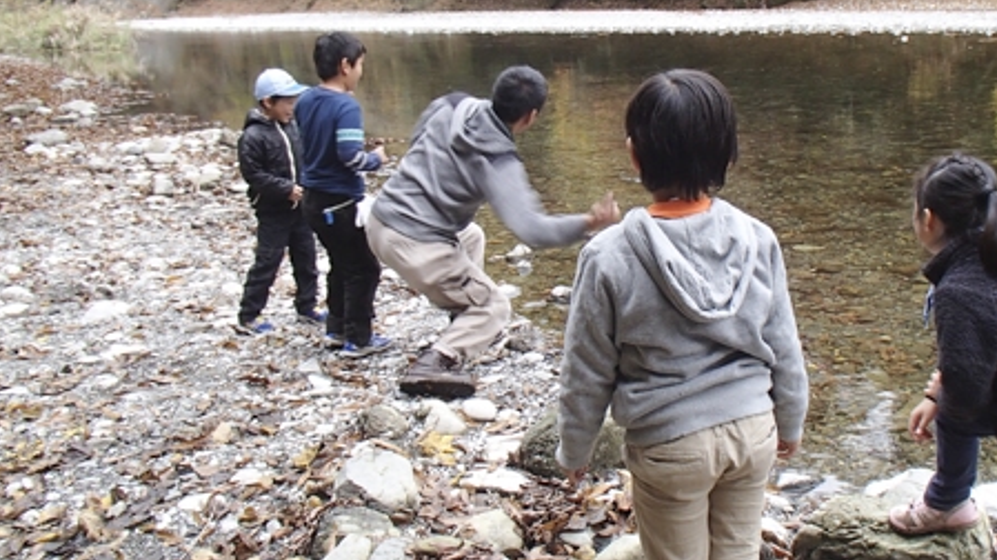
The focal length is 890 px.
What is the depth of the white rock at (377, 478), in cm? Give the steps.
Edges: (342, 466), (420, 501)
Physical size: about 26.7 cm
Apparent size = sqrt((420 - 342)^2 + (501 - 466)^2) = 85 px
Distance from the camera = focal length * physical size / apparent size = 890 * 26.7 / 85 = 279.6 cm
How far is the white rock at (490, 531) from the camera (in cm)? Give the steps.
Edges: (467, 531), (521, 531)
Physical size: about 15.9 cm
Apparent size = 521 - 467 = 54 px
Distance from the camera = focal length * physical size / apparent size = 890 * 15.9 / 54 = 262.1 cm
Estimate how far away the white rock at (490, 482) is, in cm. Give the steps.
Edges: (464, 476), (531, 483)
Physical size: about 22.8 cm
Apparent size = sqrt((531 - 464)^2 + (483 - 476)^2) = 67 px
Distance from the camera = focal length * physical size / apparent size = 890 * 22.8 / 67 = 302.9 cm
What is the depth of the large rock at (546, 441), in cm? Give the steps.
Edges: (517, 450), (624, 450)
Physical size: about 37.9 cm
Apparent size = 624 - 517 = 107 px
Distance from the camera = focal length * physical size / apparent size = 890 * 37.9 / 107 = 315.2 cm
